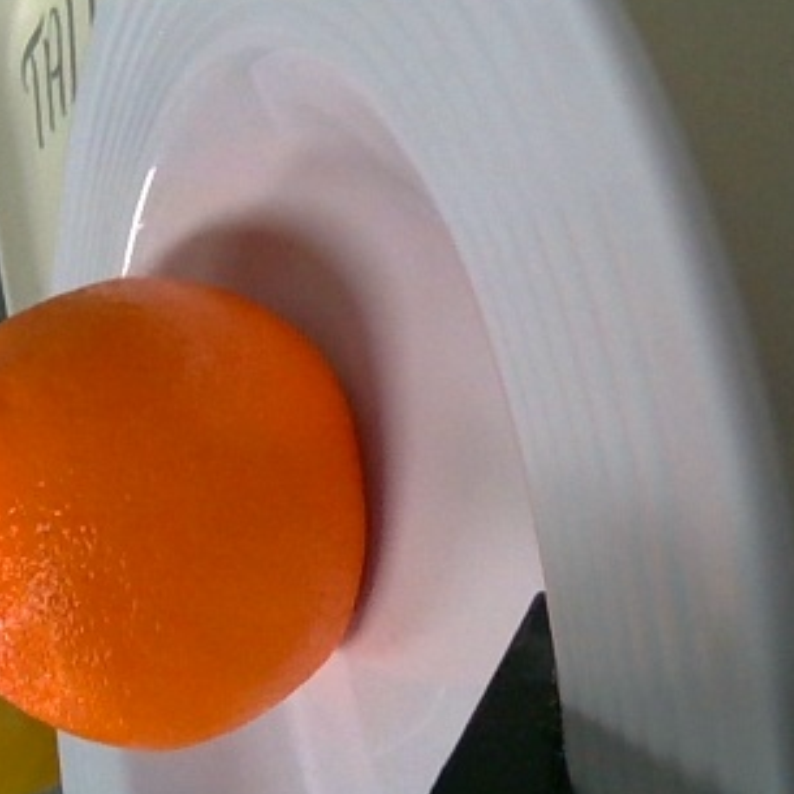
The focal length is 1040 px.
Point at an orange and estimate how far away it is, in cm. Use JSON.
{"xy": [154, 493], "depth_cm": 13.7}
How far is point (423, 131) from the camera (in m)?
0.09
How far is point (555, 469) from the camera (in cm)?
7.5
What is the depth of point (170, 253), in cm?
19.0
